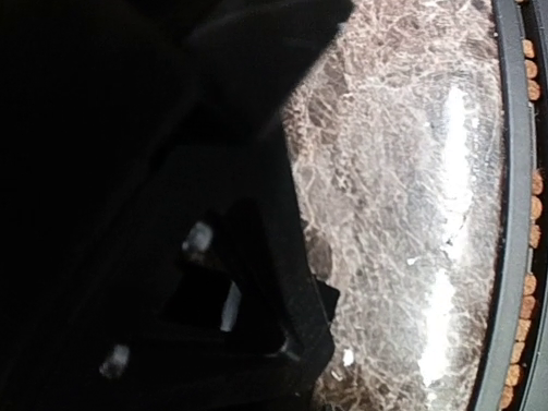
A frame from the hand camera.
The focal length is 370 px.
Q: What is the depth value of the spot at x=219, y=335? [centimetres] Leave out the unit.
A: 8.2
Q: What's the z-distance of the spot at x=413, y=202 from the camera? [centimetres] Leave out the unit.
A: 10.8
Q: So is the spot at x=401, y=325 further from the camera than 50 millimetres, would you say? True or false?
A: true
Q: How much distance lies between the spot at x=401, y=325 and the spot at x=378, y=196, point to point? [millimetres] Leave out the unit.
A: 39
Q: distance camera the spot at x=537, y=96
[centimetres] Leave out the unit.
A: 10.9
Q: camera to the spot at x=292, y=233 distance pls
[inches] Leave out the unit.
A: 2.7
